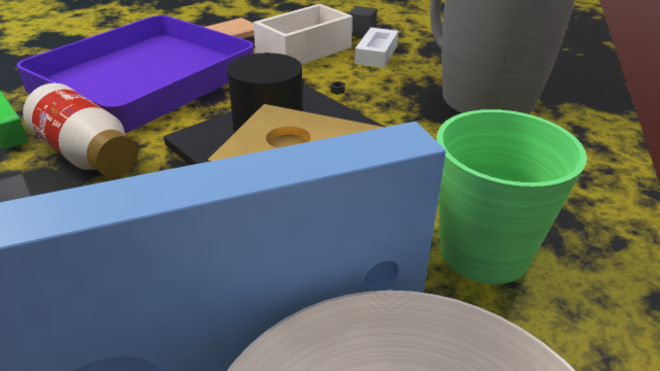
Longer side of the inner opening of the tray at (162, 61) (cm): 16.2 centimeters
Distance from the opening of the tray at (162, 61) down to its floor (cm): 2.1 centimeters
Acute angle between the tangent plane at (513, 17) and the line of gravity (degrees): 1°
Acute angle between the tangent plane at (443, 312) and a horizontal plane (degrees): 69°
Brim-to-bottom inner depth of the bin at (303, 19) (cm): 3.0 centimeters
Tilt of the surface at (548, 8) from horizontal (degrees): 89°
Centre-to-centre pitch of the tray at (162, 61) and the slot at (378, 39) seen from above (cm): 23.2 centimeters
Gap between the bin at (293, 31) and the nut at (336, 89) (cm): 6.0 centimeters
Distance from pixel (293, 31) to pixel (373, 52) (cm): 9.9 centimeters
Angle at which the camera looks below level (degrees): 36°
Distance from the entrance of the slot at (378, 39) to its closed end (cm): 0.7 centimeters
